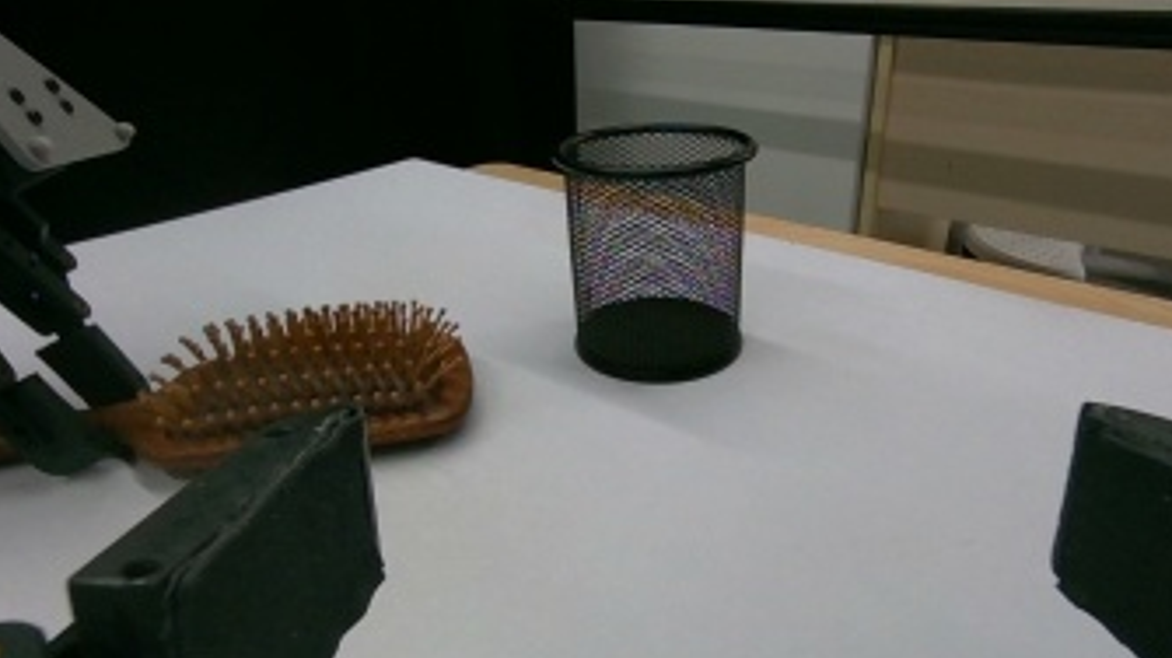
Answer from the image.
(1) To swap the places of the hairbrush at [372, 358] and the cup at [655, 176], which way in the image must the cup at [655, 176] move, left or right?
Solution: left
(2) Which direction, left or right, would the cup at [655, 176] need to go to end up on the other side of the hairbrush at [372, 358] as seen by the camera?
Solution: left
